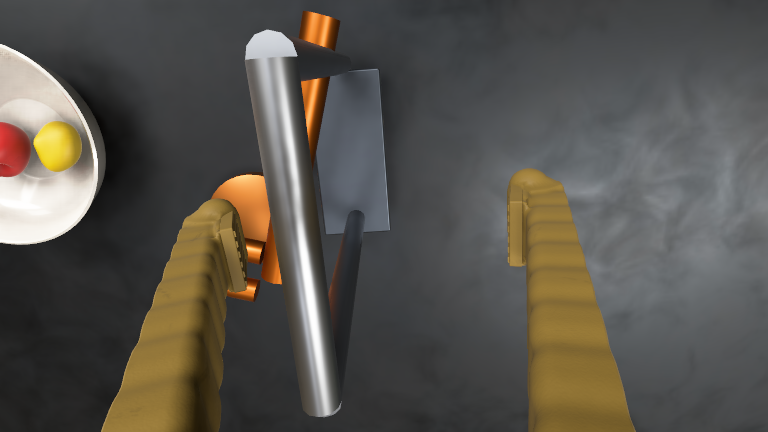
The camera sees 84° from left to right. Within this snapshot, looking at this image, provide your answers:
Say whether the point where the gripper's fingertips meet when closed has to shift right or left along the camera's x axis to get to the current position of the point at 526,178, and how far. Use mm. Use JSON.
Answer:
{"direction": "right", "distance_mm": 75}

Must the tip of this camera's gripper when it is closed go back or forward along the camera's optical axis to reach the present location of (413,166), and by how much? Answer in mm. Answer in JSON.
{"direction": "forward", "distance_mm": 171}

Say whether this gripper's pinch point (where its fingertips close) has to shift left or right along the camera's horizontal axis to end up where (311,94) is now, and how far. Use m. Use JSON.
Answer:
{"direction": "left", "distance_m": 0.037}

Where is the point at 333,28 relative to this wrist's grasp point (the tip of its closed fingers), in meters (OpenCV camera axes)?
(-0.023, -0.107, 0.006)

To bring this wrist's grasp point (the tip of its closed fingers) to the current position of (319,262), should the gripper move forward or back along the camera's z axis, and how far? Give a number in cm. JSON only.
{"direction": "back", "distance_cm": 8.6}

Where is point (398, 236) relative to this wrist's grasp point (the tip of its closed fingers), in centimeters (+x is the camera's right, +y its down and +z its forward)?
(2.0, 1.9, 19.4)

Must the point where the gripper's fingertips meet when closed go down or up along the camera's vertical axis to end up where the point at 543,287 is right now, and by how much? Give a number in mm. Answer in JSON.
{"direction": "down", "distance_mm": 19}

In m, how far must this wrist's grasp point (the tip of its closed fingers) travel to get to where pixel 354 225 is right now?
0.11

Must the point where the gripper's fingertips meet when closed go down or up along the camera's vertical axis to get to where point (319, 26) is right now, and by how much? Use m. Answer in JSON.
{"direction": "up", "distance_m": 0.106}

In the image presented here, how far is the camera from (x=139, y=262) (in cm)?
43.8

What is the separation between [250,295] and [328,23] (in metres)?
0.18

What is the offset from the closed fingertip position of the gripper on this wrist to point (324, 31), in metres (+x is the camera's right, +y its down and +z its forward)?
(-0.028, -0.104, 0.003)

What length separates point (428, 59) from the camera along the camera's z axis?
0.37m

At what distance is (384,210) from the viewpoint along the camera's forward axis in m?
0.38

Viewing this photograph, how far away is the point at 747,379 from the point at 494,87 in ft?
1.47

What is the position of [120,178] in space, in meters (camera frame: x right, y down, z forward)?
(-0.253, -0.036, 0.409)

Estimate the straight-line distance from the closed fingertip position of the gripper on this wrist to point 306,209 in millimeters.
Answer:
97

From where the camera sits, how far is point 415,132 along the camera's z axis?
39.4 centimetres

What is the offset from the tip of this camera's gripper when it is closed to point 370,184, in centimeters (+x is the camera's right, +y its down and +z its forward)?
(-0.7, -2.9, 13.5)
